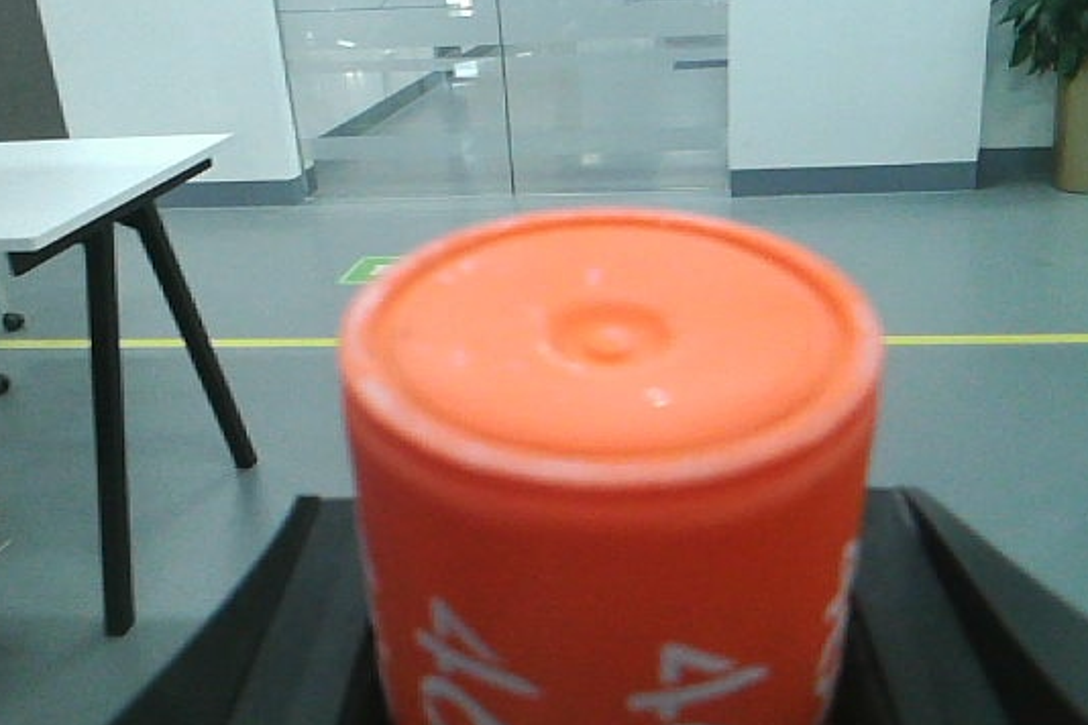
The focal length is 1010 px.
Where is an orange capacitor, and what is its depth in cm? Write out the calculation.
Location: (610, 408)
Edges: (359, 508), (860, 508)
Size in pixels = 860 - 359 = 501 px
Actual size ≈ 4.0 cm
Depth = focal length × actual size / size in pixels = 1010 × 4.0 / 501 = 8.1 cm
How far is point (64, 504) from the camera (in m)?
2.14
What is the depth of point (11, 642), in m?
1.72
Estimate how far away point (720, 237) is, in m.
0.10
